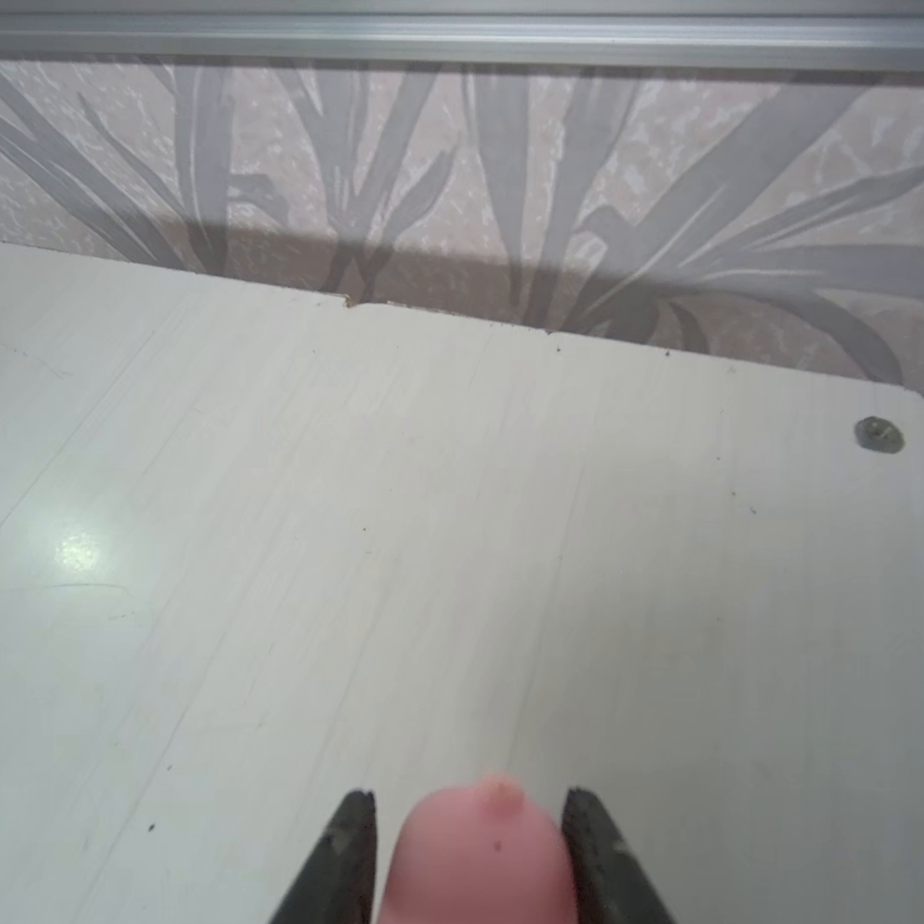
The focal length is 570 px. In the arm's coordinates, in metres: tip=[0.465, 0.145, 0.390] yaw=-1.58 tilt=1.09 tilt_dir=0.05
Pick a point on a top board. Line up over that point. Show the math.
Top board: at (145, 555)
Spot straight below the gripper: (454, 814)
Error right in the picture ≈ -0.094 m
Error up in the picture ≈ 0.069 m
Picture right, in the arm's axes = (cos(yaw), sin(yaw)) = (cos(-1.58), sin(-1.58)) = (-0.009, -1.000)
Picture up, in the arm's axes = (-sin(yaw), cos(yaw)) = (1.000, -0.009)
Move = error right × picture right + error up × picture up = -0.094 × (-0.009, -1.000) + 0.069 × (1.000, -0.009) = (0.070, 0.093) m
New position = tip + move = (0.465, 0.145) + (0.070, 0.093) = (0.535, 0.238) m
Length of the move = √(0.070² + 0.093²) = 0.116 m
Lined up already (within 0.02 m)? 0.116 ≥ 0.02, so no
